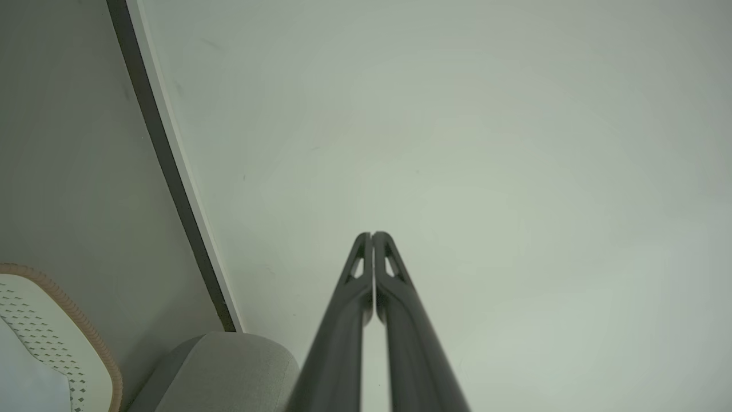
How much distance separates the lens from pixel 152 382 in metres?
0.595

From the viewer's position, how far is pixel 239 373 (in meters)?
0.594

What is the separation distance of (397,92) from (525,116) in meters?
0.277

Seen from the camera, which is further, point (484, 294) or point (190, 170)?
point (484, 294)

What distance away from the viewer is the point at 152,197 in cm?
64.0

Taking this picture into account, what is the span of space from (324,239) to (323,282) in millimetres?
156

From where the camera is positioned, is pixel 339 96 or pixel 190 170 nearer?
pixel 339 96

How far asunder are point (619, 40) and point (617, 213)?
399mm

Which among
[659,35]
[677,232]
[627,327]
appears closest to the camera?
[659,35]

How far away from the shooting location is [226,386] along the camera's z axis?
56.8cm

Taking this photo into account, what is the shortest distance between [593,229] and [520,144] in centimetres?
32.6

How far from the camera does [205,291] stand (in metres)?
0.839

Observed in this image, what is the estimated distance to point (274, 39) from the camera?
52.0cm

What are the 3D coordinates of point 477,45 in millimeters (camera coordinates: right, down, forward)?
(210, -331, 519)

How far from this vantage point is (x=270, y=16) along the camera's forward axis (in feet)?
1.644

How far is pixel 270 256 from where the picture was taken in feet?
2.578

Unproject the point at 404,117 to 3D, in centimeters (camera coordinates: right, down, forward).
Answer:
(8.0, -21.7, 58.8)
